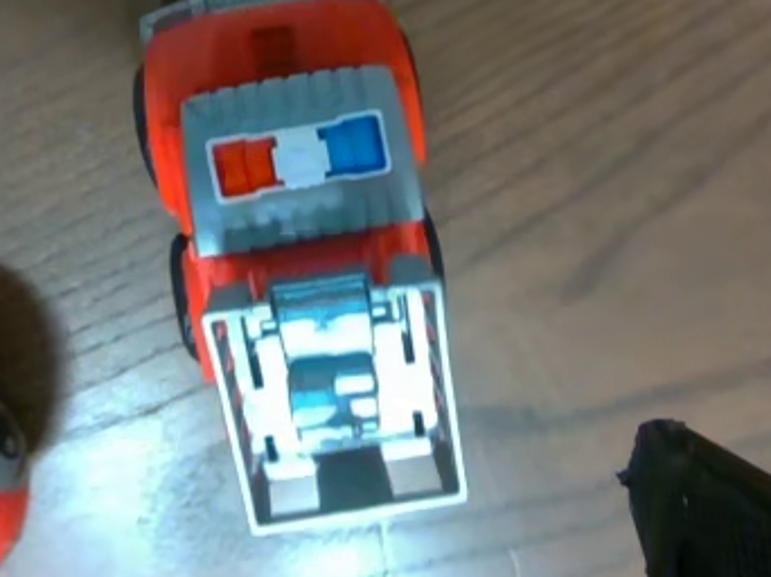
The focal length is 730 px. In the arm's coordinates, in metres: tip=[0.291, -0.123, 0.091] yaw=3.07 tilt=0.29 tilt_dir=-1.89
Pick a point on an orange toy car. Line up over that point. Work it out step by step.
Orange toy car: at (278, 100)
Where the gripper would land: (267, 390)
Offset right in the image: about 0.003 m
Offset up in the image: about 0.047 m
Image right, in the arm's axes = (cos(yaw), sin(yaw)) = (cos(3.07), sin(3.07)) = (-0.997, 0.072)
Image up, in the arm's axes = (-sin(yaw), cos(yaw)) = (-0.072, -0.997)
Move = offset right * image right + offset up * image up = 0.003 * (-0.997, 0.072) + 0.047 * (-0.072, -0.997) = (-0.006, -0.047) m
New position = tip + move = (0.291, -0.123) + (-0.006, -0.047) = (0.285, -0.170) m
Length of the move = sqrt((-0.006)^2 + (-0.047)^2) = 0.047 m
Lined up before moving (within 0.02 m)? 0.047 >= 0.02, so no
